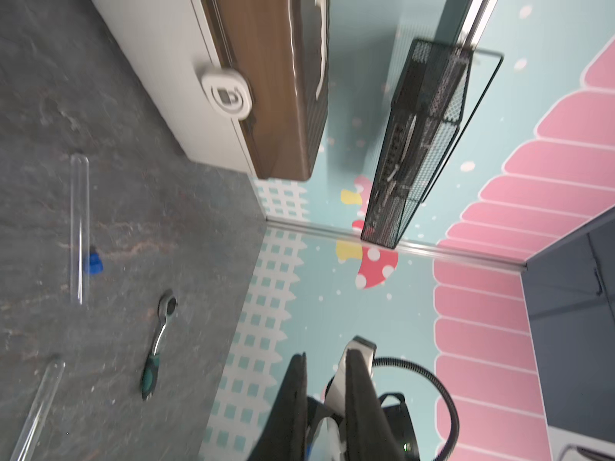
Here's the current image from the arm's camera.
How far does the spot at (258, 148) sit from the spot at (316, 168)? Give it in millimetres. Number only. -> 349
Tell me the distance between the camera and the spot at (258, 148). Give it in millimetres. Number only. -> 366
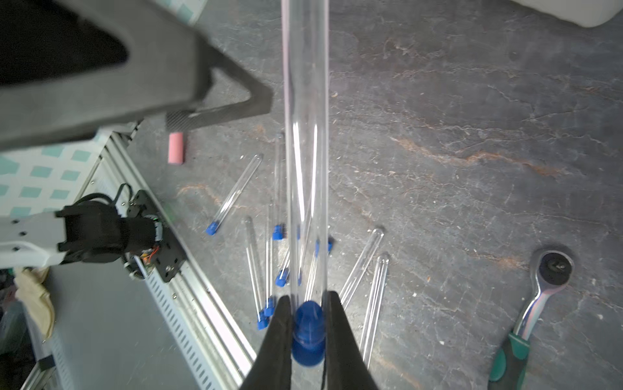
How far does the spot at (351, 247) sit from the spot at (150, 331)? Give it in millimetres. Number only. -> 446
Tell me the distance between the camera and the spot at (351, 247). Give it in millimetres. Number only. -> 305
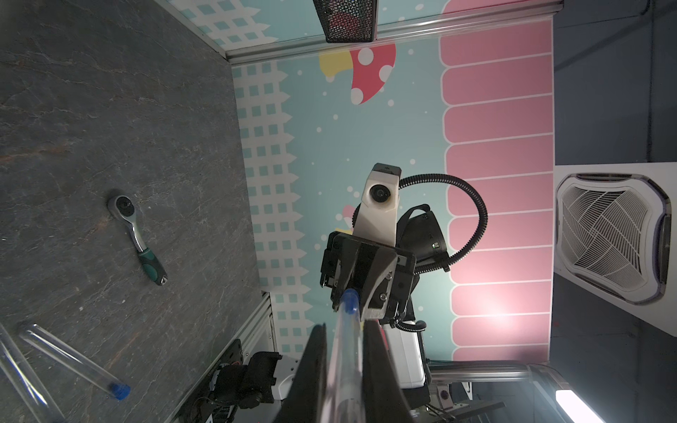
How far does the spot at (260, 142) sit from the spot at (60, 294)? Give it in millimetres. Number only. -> 576
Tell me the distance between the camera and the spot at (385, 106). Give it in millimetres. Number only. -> 725
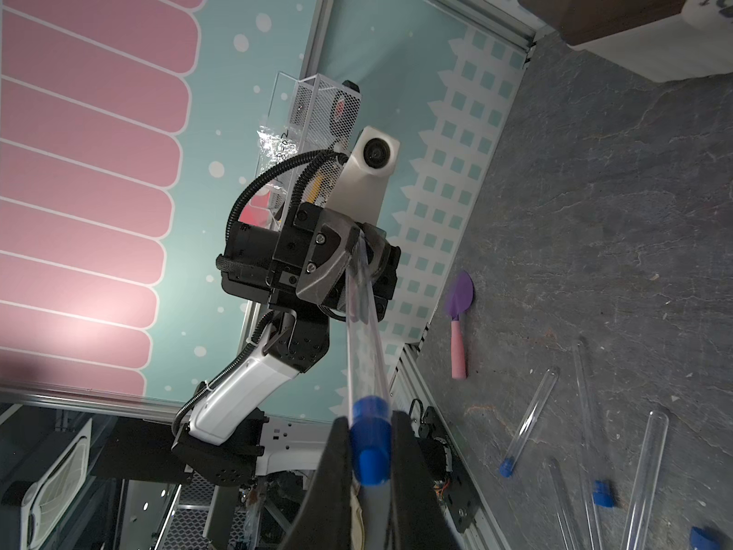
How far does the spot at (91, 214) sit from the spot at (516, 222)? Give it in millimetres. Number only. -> 840
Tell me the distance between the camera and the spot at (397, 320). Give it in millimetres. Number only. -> 841
